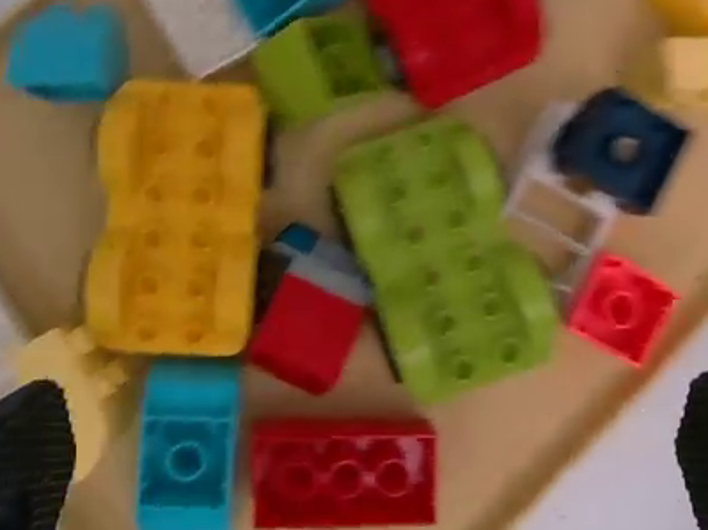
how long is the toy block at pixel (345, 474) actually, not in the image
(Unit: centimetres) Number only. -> 7
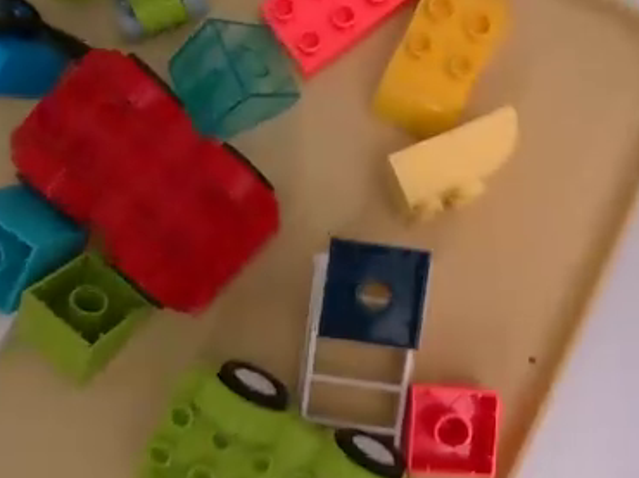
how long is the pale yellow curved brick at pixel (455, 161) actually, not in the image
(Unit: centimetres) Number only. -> 5
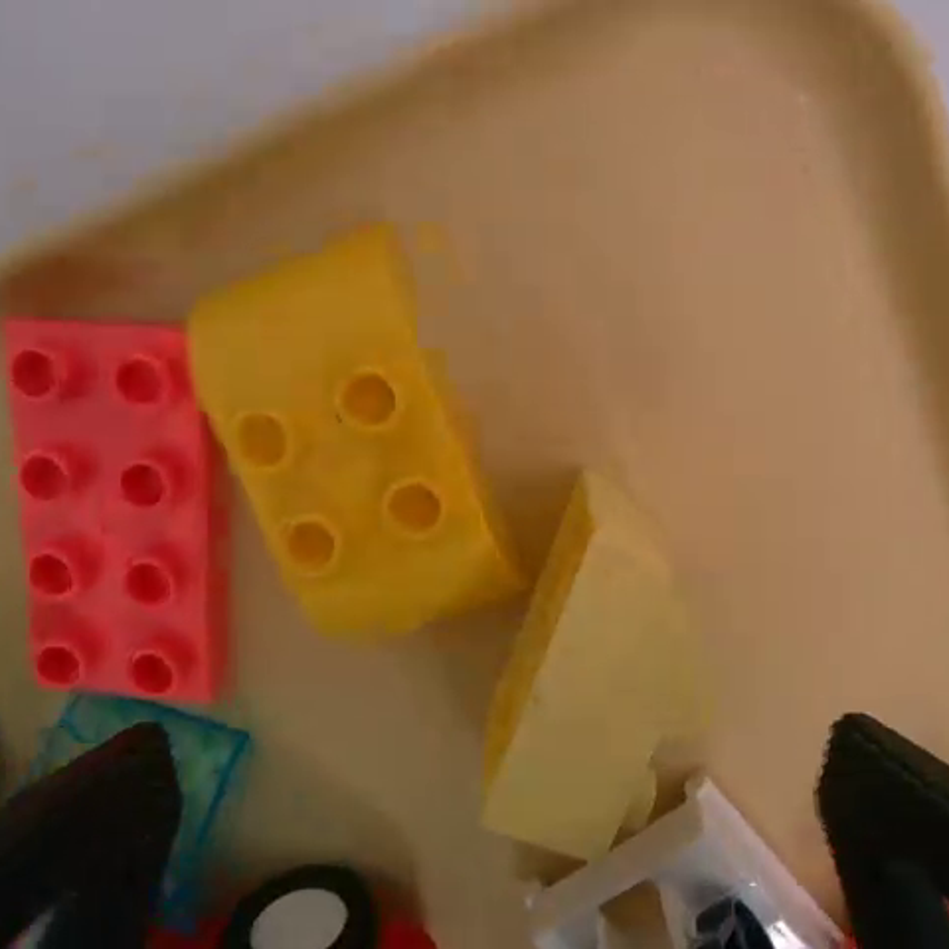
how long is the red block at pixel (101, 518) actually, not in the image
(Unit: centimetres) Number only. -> 6
